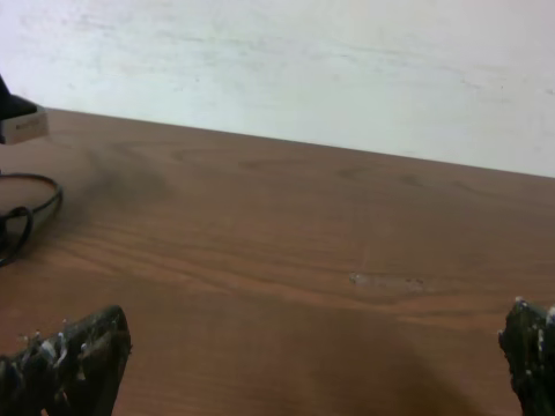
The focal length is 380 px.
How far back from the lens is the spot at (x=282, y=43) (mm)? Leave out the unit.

542

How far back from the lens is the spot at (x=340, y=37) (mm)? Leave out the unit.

522

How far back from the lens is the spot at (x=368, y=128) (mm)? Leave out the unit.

581

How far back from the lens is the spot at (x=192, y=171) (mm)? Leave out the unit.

508

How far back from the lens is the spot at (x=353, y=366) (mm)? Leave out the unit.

271

